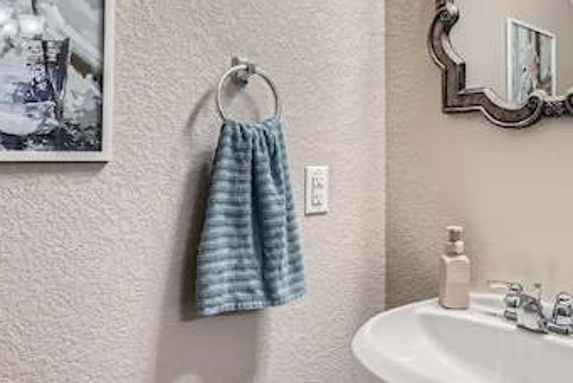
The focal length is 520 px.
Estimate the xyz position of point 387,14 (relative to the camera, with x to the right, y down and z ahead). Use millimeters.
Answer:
(289, -506, 1439)

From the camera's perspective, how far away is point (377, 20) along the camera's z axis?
144 centimetres

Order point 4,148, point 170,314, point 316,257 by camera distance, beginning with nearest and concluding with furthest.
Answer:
point 4,148 < point 170,314 < point 316,257

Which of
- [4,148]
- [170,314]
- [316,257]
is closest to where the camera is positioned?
[4,148]

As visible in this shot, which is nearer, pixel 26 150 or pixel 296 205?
pixel 26 150

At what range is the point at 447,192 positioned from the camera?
1305 millimetres

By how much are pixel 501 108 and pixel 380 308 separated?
2.16 ft

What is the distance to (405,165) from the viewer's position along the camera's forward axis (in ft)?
4.63

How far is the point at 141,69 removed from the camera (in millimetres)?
1079

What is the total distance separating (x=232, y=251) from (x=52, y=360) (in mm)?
354

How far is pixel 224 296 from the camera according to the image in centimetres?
112

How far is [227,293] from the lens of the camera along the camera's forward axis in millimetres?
1125

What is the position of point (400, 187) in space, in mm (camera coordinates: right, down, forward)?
(322, -12, 1427)

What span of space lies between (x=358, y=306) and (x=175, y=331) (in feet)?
1.66

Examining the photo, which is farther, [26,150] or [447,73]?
[447,73]

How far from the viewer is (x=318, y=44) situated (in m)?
1.33

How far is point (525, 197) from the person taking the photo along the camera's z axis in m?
1.13

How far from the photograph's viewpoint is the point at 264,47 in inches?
48.7

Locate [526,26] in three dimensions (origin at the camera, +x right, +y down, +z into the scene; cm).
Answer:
(56, -39, 112)

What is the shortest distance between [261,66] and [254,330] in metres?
0.61

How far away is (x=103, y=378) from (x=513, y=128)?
3.24 feet

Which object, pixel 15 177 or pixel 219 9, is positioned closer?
pixel 15 177

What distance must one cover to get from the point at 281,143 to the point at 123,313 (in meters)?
0.46
